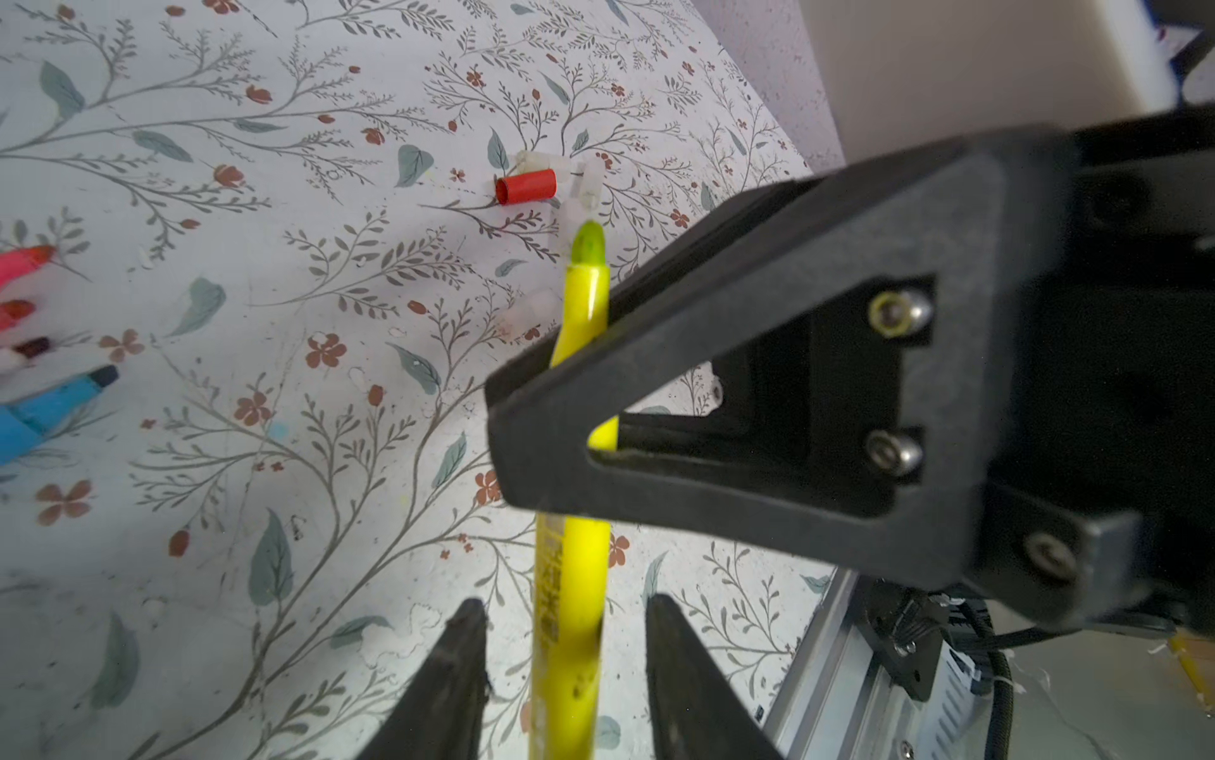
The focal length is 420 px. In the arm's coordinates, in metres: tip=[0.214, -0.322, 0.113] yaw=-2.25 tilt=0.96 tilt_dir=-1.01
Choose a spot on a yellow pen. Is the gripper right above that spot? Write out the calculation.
Yellow pen: at (571, 539)
Spot straight below the gripper: (568, 621)
Offset right in the image ≈ -0.009 m
Offset up in the image ≈ 0.014 m
Image right, in the arm's axes = (cos(yaw), sin(yaw)) = (cos(-2.25), sin(-2.25)) = (-0.628, -0.778)
Image up, in the arm's axes = (-sin(yaw), cos(yaw)) = (0.778, -0.628)
Move = offset right × image right + offset up × image up = -0.009 × (-0.628, -0.778) + 0.014 × (0.778, -0.628) = (0.017, -0.002) m
Goal = tip + move = (0.214, -0.322) + (0.017, -0.002) = (0.231, -0.324) m
Distance to move = √(0.017² + (-0.002)²) = 0.017 m
Lined up (within 0.02 m)? 0.017 < 0.02, so yes
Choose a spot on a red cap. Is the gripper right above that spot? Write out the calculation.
Red cap: at (533, 185)
Spot straight below the gripper: (568, 621)
Offset right in the image ≈ 0.020 m, after correcting for the viewing angle (in raw pixels, the point is left of the landing spot)
Offset up in the image ≈ 0.223 m
Image right, in the arm's axes = (cos(yaw), sin(yaw)) = (cos(-2.25), sin(-2.25)) = (-0.628, -0.778)
Image up, in the arm's axes = (-sin(yaw), cos(yaw)) = (0.778, -0.628)
Move = offset right × image right + offset up × image up = 0.020 × (-0.628, -0.778) + 0.223 × (0.778, -0.628) = (0.161, -0.156) m
Goal = tip + move = (0.214, -0.322) + (0.161, -0.156) = (0.375, -0.478) m
Distance to move = √(0.161² + (-0.156)²) = 0.224 m
Lined up (within 0.02 m)? 0.224 ≥ 0.02, so no
